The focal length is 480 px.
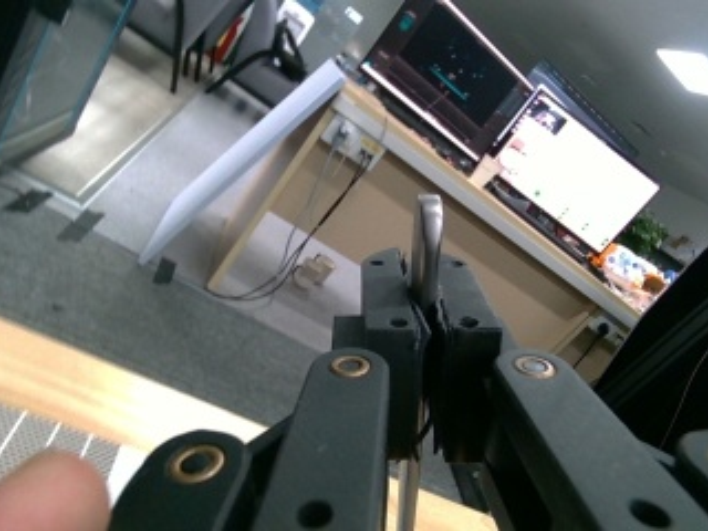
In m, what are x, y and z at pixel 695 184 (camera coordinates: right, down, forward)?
(3.363, -0.795, 4.583)

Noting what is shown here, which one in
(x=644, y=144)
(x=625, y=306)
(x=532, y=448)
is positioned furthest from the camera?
(x=644, y=144)

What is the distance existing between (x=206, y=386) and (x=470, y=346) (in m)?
1.199

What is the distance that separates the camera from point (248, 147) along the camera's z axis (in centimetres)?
147.5

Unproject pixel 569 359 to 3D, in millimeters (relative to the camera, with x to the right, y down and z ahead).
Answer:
(811, 353, 1774)

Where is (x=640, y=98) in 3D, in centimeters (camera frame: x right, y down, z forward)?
(262.1, -152.8, 427.9)

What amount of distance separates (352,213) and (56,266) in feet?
2.545

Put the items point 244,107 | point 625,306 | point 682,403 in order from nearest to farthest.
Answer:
point 682,403 → point 625,306 → point 244,107

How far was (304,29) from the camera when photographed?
13.356 ft

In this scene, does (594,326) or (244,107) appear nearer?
(594,326)

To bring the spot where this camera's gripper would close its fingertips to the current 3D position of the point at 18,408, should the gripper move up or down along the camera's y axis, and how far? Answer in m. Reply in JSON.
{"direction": "down", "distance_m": 0.048}

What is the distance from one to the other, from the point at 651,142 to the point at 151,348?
5.001 m

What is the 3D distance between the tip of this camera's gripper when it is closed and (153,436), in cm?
15.8

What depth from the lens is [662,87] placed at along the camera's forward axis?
3.889 meters

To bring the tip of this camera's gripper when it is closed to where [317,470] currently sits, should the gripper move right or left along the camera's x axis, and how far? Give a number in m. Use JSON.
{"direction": "left", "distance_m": 0.017}

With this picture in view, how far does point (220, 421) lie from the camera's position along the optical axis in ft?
0.799

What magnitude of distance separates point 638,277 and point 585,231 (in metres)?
0.331

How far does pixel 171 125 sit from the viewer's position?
2.391 meters

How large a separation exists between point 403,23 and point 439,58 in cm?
17.4

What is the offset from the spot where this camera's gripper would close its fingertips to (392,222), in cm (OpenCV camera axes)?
(10.5, -13.8, 134.0)

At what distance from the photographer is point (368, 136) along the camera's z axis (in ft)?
4.300

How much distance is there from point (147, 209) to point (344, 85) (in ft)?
2.754

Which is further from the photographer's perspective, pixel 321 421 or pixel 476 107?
pixel 476 107

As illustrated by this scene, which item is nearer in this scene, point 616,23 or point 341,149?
point 341,149

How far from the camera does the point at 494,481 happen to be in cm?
7.6

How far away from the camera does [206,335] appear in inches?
52.45

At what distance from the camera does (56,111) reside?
140.0 cm
